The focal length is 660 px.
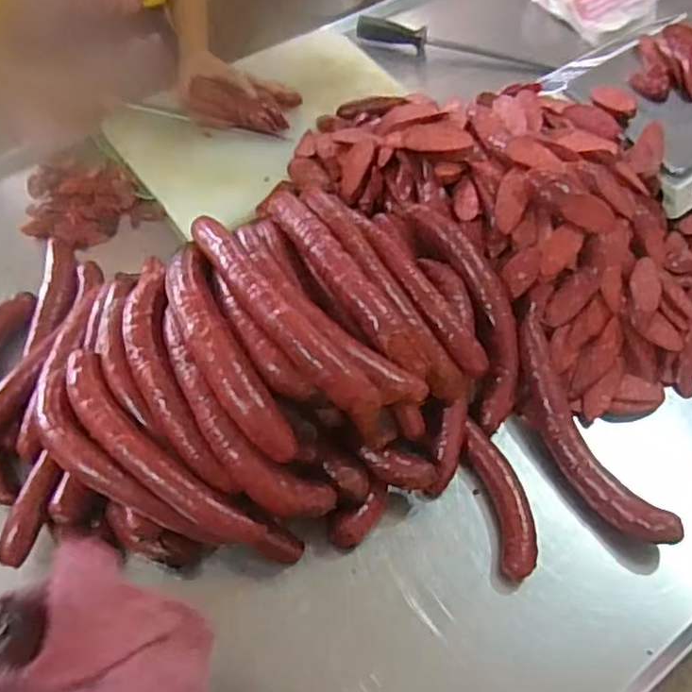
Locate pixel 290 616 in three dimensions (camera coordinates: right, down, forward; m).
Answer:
(-0.065, 0.321, 0.759)

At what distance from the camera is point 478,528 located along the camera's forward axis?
2.382 ft

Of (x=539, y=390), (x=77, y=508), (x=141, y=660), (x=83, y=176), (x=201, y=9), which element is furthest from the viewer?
(x=201, y=9)

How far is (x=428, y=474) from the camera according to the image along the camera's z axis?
2.320 ft

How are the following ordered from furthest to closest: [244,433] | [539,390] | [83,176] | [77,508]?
[83,176], [539,390], [77,508], [244,433]

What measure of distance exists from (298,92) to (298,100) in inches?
0.95

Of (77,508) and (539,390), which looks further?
(539,390)

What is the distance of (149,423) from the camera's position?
66.7 centimetres

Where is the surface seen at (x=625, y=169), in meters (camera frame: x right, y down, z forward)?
(0.369, -0.229, 0.869)

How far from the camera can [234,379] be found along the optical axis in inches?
24.73

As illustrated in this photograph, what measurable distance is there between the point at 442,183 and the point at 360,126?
0.220m

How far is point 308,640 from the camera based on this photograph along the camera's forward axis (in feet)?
2.488

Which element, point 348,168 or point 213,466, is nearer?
point 213,466

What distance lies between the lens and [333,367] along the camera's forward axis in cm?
61.0

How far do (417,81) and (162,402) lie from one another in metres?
0.812

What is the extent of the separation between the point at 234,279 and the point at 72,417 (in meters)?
0.218

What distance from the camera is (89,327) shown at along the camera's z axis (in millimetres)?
793

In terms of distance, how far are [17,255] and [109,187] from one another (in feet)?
0.528

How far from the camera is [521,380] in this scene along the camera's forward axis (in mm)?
801

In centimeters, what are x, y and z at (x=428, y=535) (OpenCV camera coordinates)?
(9.5, 21.9, 73.4)

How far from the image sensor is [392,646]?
2.405 feet

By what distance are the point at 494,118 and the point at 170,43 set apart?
58.9 cm
